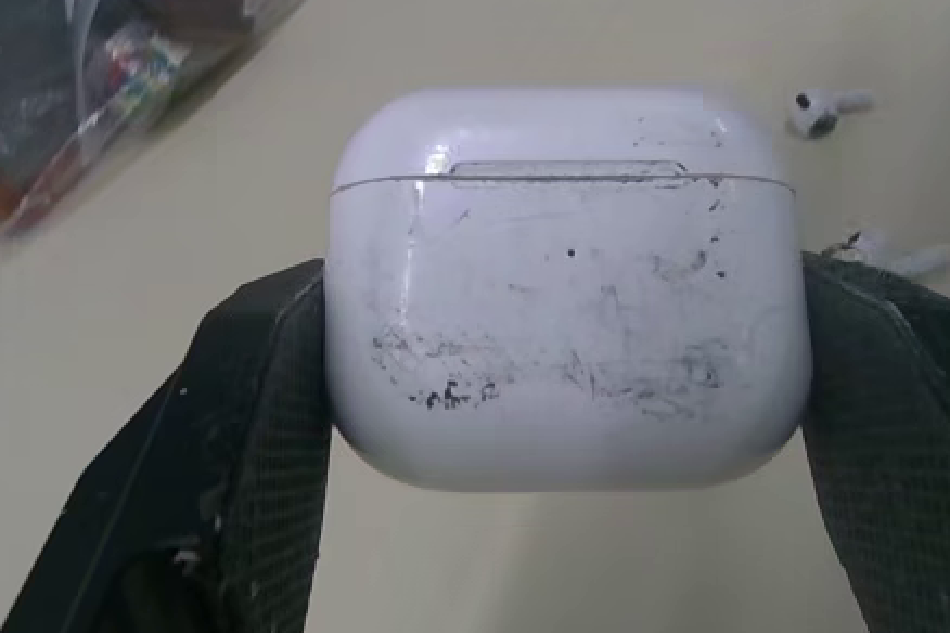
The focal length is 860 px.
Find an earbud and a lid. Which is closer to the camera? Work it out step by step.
Earbud: pixel (814, 111), depth ≈ 29.0 cm
Lid: pixel (454, 133), depth ≈ 9.1 cm
Comparison: 9.1 < 29.0
Closer: lid
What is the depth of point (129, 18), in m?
0.469
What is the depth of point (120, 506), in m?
0.061
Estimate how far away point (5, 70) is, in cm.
44.6
